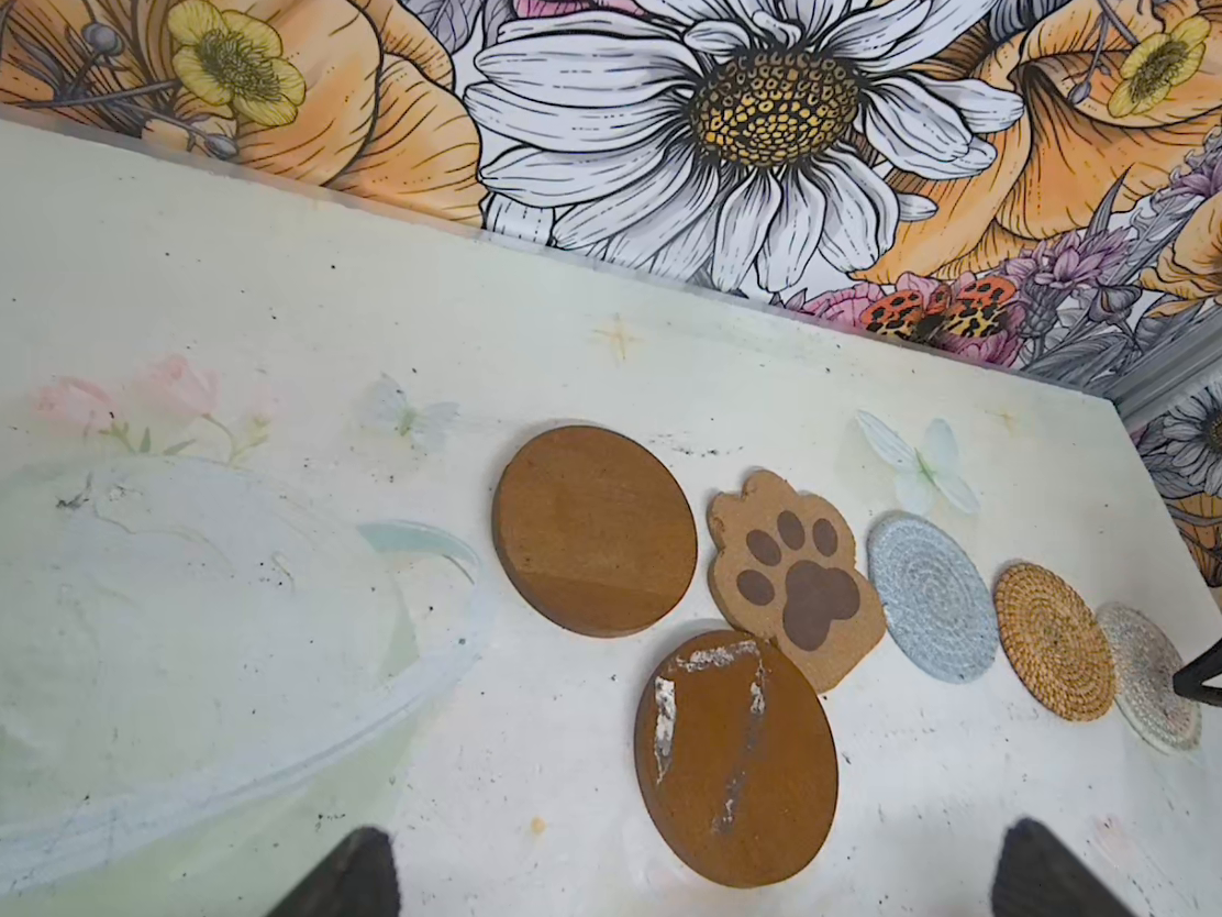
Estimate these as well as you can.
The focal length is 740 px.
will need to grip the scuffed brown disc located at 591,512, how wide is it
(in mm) Approx. 108 mm
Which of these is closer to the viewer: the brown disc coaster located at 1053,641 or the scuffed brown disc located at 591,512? The scuffed brown disc
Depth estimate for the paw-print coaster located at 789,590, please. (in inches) Approx. 17.0 in
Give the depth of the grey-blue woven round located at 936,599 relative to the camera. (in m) Approx. 0.488 m
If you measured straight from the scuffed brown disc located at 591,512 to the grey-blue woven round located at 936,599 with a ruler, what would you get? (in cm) Approx. 24.4 cm
